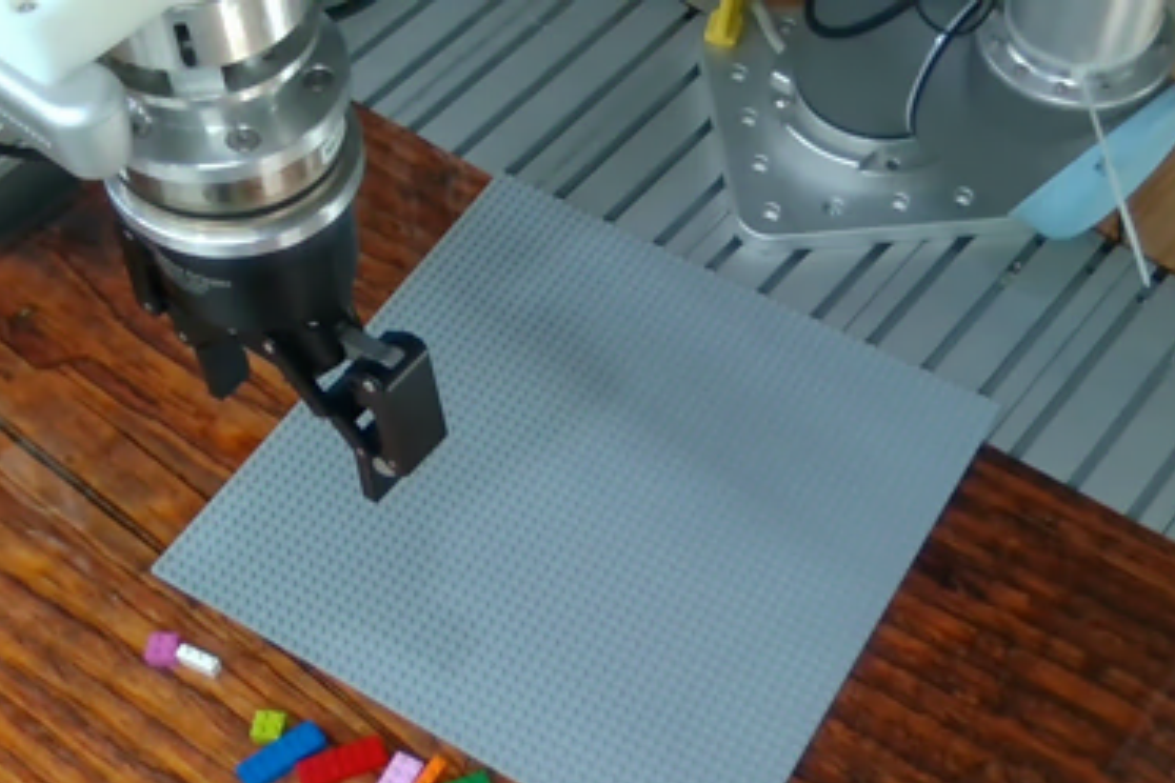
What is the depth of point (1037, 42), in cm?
81.4
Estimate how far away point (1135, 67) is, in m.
0.815
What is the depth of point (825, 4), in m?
0.936
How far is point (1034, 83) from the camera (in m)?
0.831
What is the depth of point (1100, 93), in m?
0.823
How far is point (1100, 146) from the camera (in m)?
0.846
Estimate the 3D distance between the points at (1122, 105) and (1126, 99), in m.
0.004
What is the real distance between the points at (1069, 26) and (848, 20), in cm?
17.3
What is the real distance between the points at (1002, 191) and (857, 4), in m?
0.148
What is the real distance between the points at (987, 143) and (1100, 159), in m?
0.072
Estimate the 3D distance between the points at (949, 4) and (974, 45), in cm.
3.5
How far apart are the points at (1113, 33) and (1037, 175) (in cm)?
10.3
